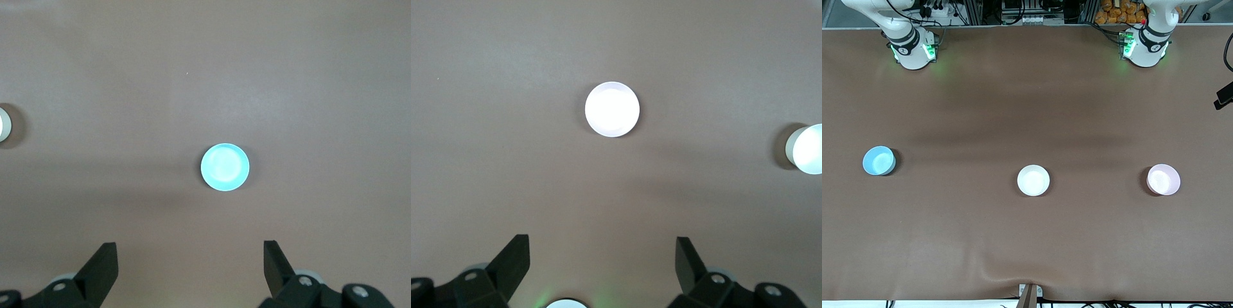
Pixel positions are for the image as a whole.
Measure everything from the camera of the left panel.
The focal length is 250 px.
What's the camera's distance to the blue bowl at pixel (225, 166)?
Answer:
25.9 inches.
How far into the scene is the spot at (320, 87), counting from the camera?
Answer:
25.1 inches.
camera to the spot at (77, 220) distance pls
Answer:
27.0 inches.
